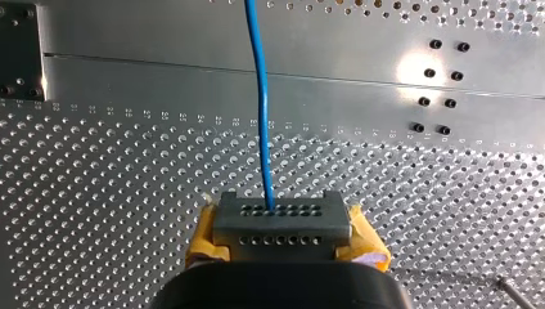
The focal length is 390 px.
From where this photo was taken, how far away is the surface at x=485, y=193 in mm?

467 mm

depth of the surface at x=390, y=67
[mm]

421 mm

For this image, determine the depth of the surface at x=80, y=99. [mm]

430 mm

